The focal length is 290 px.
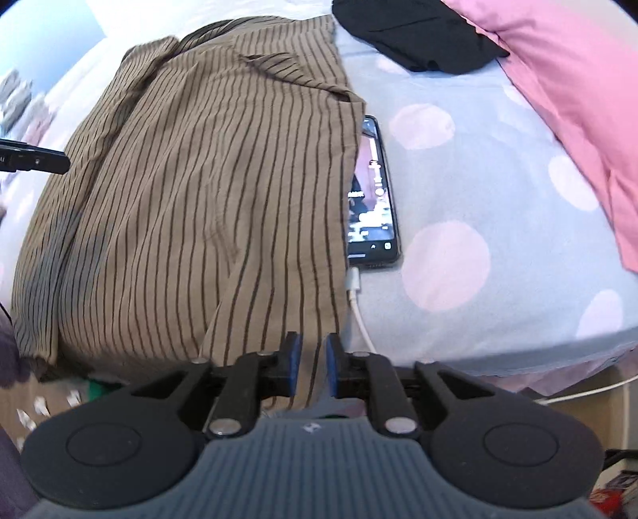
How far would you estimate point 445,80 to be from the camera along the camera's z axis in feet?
0.904

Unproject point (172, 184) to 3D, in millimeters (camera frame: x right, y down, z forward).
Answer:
(-131, -78, 248)

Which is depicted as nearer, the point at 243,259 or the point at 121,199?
the point at 243,259

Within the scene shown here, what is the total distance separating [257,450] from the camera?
46mm

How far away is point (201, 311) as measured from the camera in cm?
19.7

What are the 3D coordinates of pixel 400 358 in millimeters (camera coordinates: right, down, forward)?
(54, 56, 177)

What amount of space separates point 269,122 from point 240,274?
0.155m

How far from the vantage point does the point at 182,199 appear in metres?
0.236

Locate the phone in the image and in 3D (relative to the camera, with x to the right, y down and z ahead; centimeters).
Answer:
(373, 192), at (4.1, -5.4, 20.5)

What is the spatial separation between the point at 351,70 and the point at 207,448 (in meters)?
0.381

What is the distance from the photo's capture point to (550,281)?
16.9 centimetres

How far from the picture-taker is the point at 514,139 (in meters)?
0.225

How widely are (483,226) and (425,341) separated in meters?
0.096

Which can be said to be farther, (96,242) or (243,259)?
(96,242)

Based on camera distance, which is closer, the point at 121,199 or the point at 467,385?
the point at 467,385

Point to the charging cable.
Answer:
[353,304]

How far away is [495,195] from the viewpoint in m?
0.203

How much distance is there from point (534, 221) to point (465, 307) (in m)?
0.098

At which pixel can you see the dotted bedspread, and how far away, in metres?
[471,208], 0.203 metres

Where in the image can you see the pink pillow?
(566, 80)

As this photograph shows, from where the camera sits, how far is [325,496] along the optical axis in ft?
0.121
